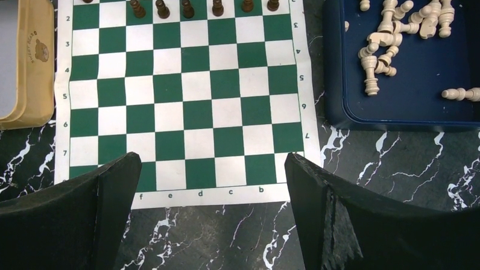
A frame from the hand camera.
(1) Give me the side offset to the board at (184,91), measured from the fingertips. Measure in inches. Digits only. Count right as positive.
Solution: -1.7
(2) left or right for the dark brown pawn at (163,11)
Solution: left
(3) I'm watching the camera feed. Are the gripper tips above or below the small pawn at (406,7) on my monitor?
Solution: Below.
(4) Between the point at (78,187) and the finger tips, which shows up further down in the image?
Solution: The point at (78,187).
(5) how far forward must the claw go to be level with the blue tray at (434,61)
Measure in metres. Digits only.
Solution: 0.192
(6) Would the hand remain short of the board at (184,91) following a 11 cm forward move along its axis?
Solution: Yes.
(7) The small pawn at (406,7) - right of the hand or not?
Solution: Yes.
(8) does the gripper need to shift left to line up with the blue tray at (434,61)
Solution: No.
